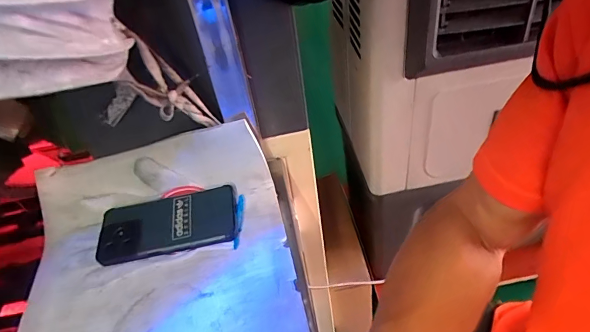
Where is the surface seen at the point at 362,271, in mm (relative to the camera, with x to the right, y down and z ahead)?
(173, 272, 1036)

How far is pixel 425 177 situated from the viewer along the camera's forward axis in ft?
2.652

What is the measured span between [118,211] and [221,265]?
0.159 meters

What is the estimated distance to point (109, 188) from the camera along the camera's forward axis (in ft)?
1.747

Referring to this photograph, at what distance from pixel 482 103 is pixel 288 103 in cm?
37.2

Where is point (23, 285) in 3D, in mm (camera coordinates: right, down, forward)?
(-355, 157, 527)

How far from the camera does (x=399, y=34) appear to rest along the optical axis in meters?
0.599

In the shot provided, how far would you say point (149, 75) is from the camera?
1.310 feet

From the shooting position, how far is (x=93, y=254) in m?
0.478

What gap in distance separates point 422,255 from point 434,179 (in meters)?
0.488

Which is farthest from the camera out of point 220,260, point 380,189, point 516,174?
point 380,189

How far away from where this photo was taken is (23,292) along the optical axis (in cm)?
52.2

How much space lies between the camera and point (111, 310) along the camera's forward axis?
0.431m

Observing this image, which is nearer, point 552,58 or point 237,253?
point 552,58

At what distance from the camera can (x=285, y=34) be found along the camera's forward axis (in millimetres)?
594

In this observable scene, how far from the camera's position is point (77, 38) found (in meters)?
0.286

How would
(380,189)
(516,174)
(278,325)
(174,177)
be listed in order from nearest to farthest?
(516,174) → (278,325) → (174,177) → (380,189)

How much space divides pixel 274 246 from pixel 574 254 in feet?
0.962

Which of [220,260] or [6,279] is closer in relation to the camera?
[220,260]

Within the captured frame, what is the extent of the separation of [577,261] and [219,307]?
0.319 m

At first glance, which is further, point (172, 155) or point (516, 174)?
point (172, 155)

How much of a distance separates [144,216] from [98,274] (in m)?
0.083

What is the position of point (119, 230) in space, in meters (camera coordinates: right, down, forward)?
(-0.214, 0.078, 0.488)
